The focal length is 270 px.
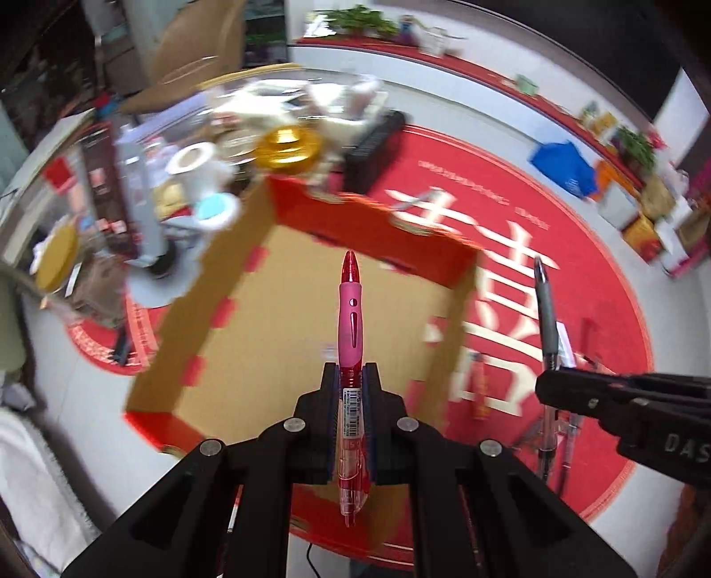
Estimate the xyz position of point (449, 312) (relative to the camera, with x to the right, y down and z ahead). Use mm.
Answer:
(112, 10, 292)

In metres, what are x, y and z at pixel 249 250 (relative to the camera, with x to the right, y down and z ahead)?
(-0.119, -0.063, 0.307)

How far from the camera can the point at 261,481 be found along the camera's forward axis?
5.4 centimetres

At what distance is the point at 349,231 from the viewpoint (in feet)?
1.00

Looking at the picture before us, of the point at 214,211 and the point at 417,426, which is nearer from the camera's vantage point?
the point at 417,426

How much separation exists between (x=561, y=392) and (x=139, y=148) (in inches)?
13.63

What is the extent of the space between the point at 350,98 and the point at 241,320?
0.973ft

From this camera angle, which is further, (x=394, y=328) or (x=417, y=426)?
(x=394, y=328)

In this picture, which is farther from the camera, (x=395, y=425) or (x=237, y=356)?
(x=237, y=356)

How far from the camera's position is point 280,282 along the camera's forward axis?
1.034 feet

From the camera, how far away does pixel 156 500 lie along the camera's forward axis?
0.04 m

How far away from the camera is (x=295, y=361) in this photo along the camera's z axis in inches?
11.02

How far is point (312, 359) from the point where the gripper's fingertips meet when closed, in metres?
0.16

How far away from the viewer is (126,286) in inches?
12.25

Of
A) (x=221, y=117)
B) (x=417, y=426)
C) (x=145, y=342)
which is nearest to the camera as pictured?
(x=417, y=426)

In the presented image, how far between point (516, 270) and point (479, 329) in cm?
11.9

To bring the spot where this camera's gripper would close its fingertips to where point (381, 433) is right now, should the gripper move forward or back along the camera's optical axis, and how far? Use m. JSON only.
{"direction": "back", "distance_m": 0.057}

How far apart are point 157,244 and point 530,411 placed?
0.47m

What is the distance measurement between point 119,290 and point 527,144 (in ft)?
6.31

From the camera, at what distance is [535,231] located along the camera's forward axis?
367mm

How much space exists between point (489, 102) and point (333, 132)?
1.45 meters

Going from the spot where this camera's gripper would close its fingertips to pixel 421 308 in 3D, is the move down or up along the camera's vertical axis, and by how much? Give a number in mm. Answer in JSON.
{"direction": "up", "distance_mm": 29}

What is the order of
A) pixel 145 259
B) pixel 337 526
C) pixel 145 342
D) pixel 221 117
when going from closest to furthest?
pixel 337 526 < pixel 145 259 < pixel 145 342 < pixel 221 117

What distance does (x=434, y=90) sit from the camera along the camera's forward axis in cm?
118.8

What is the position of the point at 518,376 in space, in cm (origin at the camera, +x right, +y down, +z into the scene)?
(20.8, 8.9, 27.9)

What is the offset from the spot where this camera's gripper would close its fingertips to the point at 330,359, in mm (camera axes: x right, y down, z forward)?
(-19, 24, 151)

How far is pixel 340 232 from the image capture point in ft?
1.03
